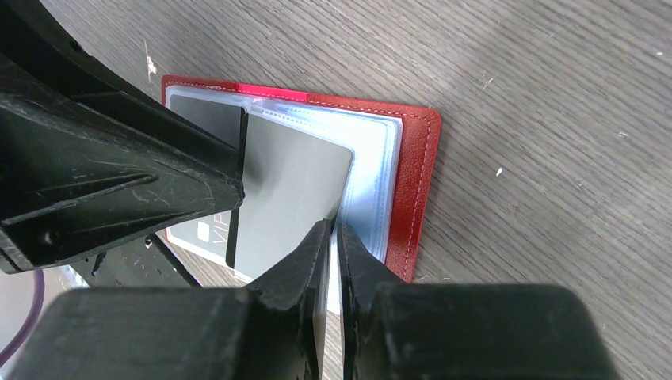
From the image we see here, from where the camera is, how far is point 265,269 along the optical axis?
0.180 meters

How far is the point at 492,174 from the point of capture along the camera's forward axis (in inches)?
4.96

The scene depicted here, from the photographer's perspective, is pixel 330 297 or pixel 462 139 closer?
pixel 462 139

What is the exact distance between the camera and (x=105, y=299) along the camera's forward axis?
33 millimetres

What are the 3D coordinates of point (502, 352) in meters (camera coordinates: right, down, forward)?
(0.014, 0.014, 0.030)

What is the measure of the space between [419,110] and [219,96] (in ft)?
0.338

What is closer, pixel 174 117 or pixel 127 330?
pixel 127 330

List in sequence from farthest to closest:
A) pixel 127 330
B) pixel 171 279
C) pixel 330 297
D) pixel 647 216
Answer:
pixel 171 279 → pixel 330 297 → pixel 647 216 → pixel 127 330

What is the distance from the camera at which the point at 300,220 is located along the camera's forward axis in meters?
0.161

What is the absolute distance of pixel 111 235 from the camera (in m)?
0.138

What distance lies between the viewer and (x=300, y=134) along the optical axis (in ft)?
0.495

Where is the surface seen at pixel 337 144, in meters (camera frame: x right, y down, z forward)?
(0.000, -0.020, 0.144)

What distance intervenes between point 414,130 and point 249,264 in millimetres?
113

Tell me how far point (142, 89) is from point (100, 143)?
0.107 meters

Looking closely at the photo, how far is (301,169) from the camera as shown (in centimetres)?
15.4

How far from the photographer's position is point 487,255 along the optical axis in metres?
0.133

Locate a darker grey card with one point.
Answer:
(204, 119)

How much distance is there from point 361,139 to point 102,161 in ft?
0.319
